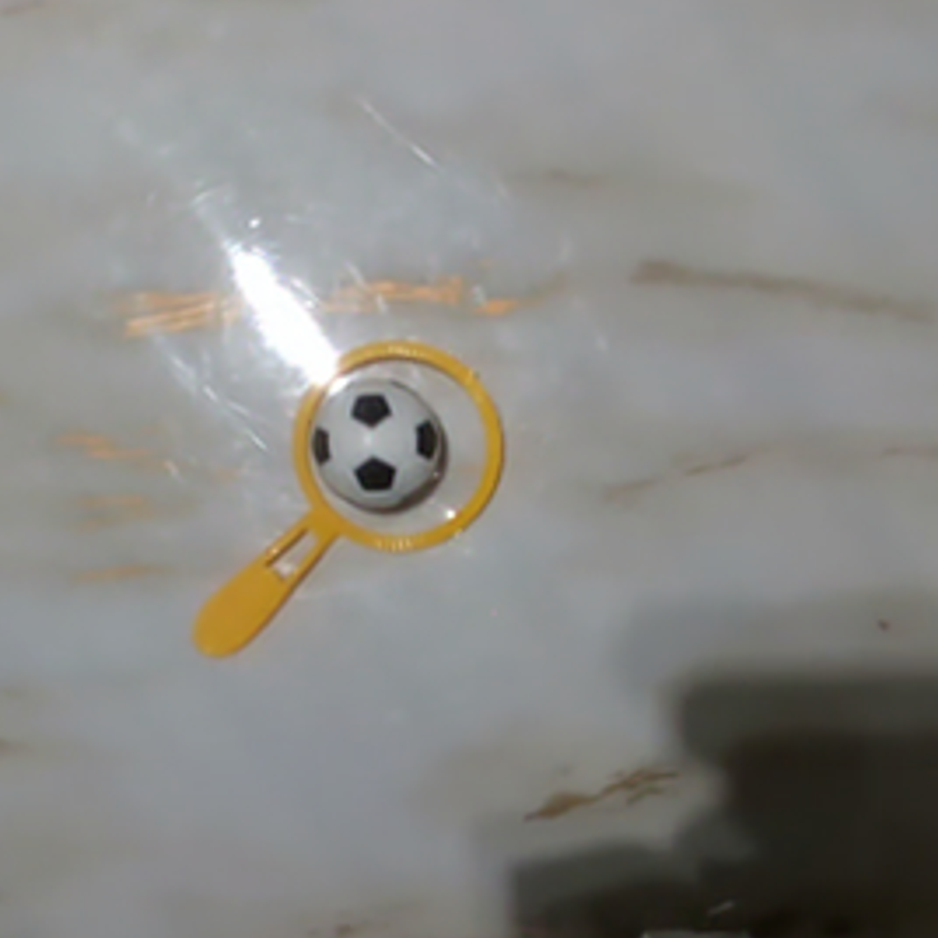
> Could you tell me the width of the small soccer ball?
Approximately 3.5 cm.
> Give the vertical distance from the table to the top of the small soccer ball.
Approximately 3.4 cm.
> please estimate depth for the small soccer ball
Approximately 42.1 cm.
